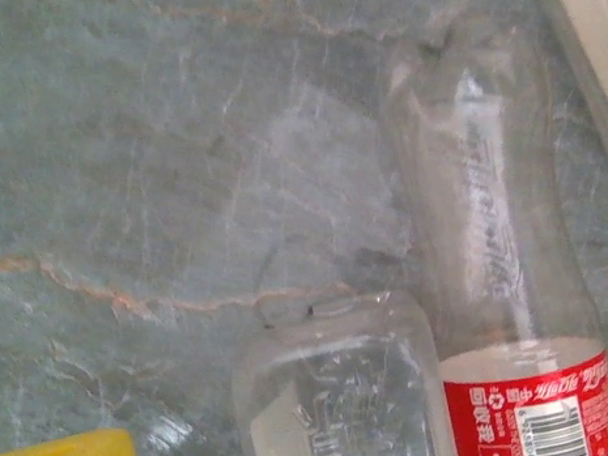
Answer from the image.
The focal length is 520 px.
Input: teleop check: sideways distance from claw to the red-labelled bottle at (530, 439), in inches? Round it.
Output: 2 in to the right.
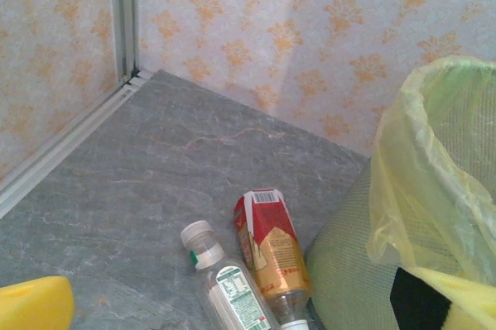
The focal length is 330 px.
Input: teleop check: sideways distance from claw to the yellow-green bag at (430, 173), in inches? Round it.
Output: 5 in to the right.
